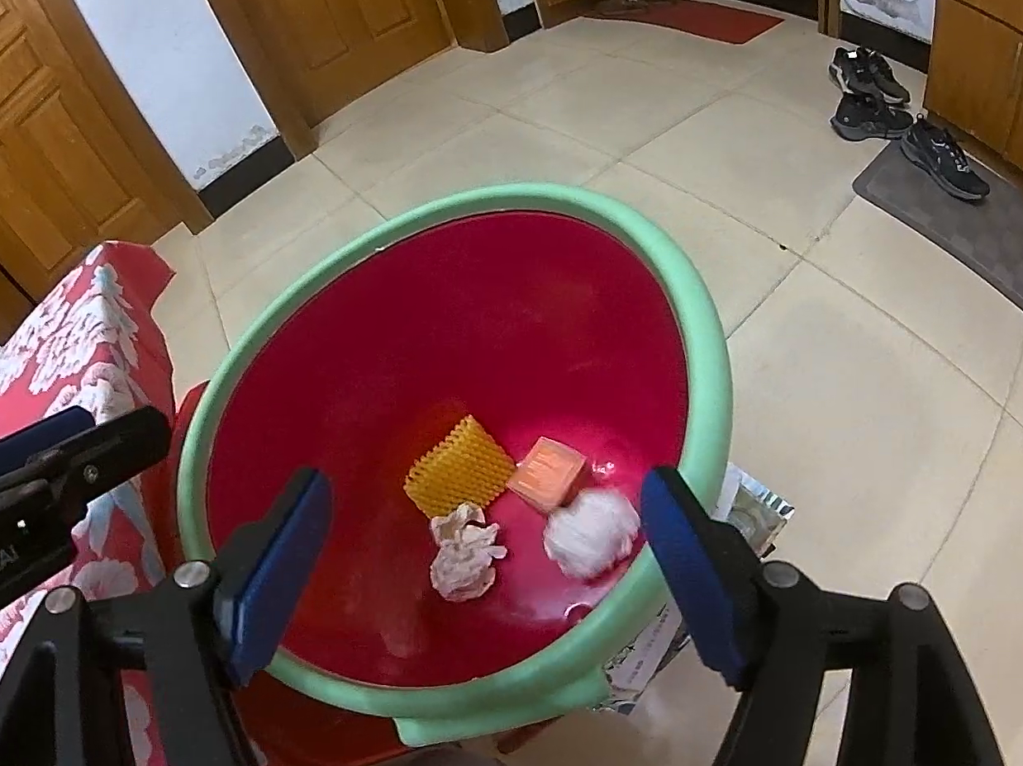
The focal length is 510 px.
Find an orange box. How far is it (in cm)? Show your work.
Location: (548, 473)
Edges: (529, 502), (566, 446)
Size in the image = √((566 - 529)² + (502 - 446)²) = 67 px
Actual size ≈ 5.2 cm
Depth = focal length × actual size / size in the image = 510 × 5.2 / 67 = 39.6 cm
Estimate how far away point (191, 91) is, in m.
1.269
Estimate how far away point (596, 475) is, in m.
0.387
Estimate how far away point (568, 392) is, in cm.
35.9
